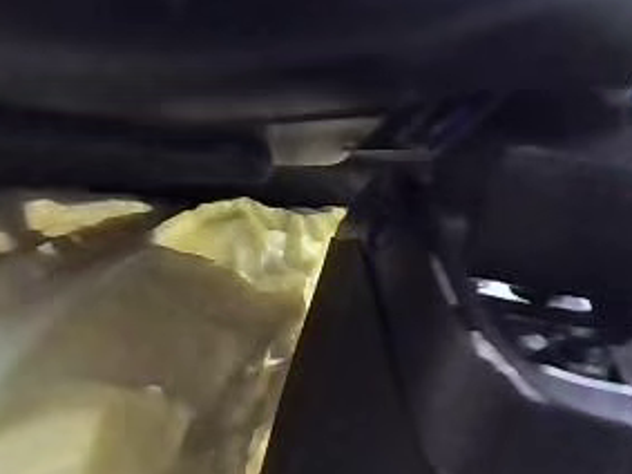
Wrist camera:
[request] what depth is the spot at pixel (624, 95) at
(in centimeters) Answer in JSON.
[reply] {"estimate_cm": 6.1}
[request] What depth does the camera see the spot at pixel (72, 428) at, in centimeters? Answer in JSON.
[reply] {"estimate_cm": 8.0}
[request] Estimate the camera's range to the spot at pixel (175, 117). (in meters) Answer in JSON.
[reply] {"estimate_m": 0.058}
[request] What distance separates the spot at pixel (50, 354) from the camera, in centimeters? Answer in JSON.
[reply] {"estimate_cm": 8.1}
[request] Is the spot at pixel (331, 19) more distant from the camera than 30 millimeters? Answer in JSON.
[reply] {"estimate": true}
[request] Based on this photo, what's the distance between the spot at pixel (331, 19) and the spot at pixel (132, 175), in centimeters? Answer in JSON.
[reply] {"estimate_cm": 2.9}
